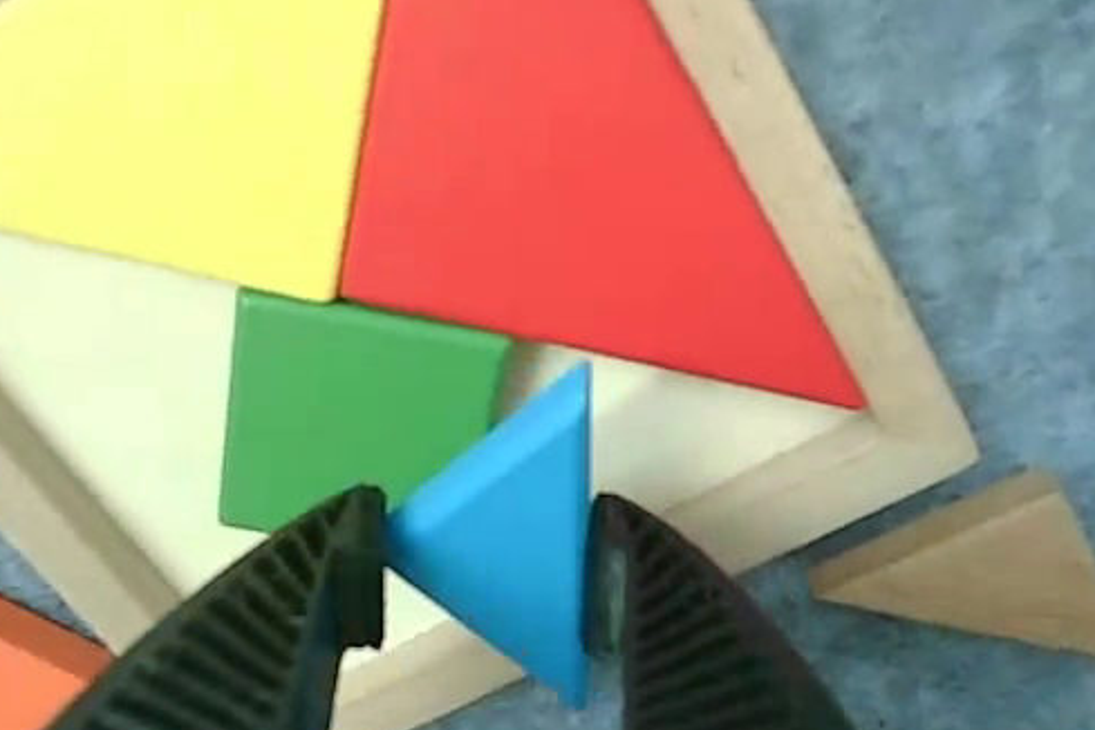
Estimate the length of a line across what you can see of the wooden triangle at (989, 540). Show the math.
True span ≈ 2.1 cm
Edges: (971, 630), (1002, 481)
Span in the image = √((1002 - 971)² + (630 - 481)²) = 152 px
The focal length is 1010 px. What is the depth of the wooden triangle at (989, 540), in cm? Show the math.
Depth = focal length · true span / span in the image = 1010 · 2.1 / 152 = 14.0 cm
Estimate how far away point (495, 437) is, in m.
0.115
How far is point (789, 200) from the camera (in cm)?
11.7
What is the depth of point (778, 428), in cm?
13.6
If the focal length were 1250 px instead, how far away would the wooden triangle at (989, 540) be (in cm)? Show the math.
Depth = focal length · true span / span in the image = 1250 · 2.1 / 152 = 17.3 cm
